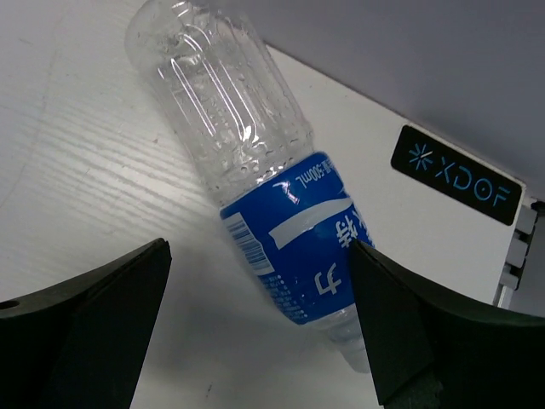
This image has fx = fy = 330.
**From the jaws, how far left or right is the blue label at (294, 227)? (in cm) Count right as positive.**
1.6

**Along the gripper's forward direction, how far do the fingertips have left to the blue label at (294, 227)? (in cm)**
0.7

